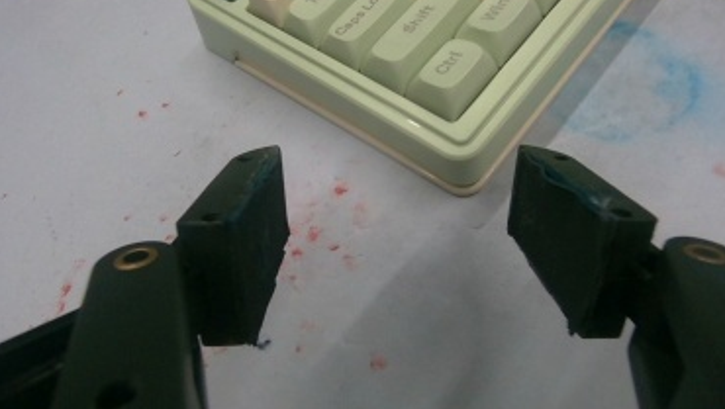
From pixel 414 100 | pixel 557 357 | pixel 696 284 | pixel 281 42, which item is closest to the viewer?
pixel 696 284

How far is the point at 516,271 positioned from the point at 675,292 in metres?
0.056

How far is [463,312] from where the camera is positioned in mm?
117

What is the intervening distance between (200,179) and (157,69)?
76 millimetres

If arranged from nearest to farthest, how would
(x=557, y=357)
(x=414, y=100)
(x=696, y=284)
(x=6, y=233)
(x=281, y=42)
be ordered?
(x=696, y=284) < (x=557, y=357) < (x=414, y=100) < (x=281, y=42) < (x=6, y=233)

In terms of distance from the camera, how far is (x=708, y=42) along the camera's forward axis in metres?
0.132

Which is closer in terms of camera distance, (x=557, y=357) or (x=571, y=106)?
(x=557, y=357)

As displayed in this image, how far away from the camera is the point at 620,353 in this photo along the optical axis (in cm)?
10.2

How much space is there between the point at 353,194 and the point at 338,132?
2.8cm

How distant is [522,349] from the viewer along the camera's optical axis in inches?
4.29

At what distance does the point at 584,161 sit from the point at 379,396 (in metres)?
0.091

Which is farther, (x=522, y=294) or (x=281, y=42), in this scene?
(x=281, y=42)

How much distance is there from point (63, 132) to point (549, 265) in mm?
220

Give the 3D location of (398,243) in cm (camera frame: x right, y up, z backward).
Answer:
(1.1, -1.2, -13.2)

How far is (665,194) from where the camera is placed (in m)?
0.116

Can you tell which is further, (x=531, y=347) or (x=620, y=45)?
(x=620, y=45)

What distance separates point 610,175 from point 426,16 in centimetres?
7.3

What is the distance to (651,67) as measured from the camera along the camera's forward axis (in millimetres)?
133

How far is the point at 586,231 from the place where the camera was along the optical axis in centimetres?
7.5

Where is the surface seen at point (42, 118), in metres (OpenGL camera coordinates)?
(-0.158, 0.043, -0.214)

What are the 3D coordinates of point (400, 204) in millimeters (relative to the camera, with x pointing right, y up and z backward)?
(12, 0, -138)

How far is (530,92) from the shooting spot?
12.3cm

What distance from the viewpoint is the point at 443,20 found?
0.420 feet
